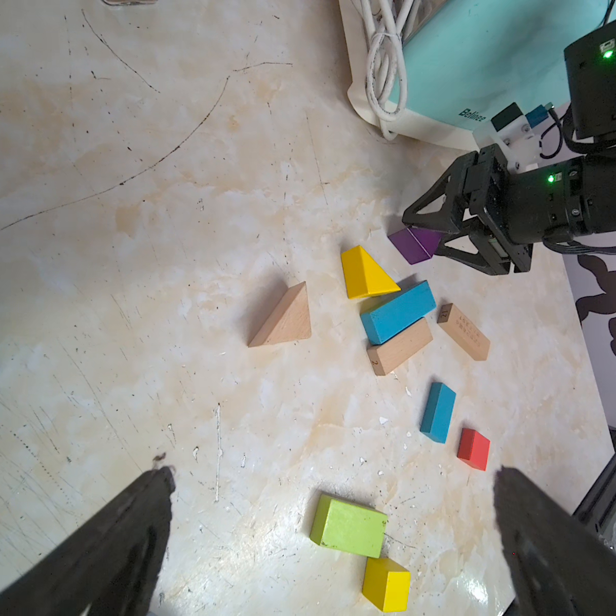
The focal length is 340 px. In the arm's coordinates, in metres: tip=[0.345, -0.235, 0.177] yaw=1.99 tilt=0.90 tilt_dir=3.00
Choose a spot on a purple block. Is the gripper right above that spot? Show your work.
Purple block: at (414, 246)
Where the gripper would land: (190, 433)
Error right in the picture ≈ 0.197 m
Error up in the picture ≈ 0.157 m
Picture right, in the arm's axes = (cos(yaw), sin(yaw)) = (cos(1.99), sin(1.99)) = (-0.407, 0.913)
Picture up, in the arm's axes = (-sin(yaw), cos(yaw)) = (-0.913, -0.407)
Move = error right × picture right + error up × picture up = 0.197 × (-0.407, 0.913) + 0.157 × (-0.913, -0.407) = (-0.224, 0.116) m
New position = tip + move = (0.345, -0.235) + (-0.224, 0.116) = (0.121, -0.119) m
Distance to move = √((-0.224)² + 0.116²) = 0.252 m
Lined up (within 0.02 m)? 0.252 ≥ 0.02, so no
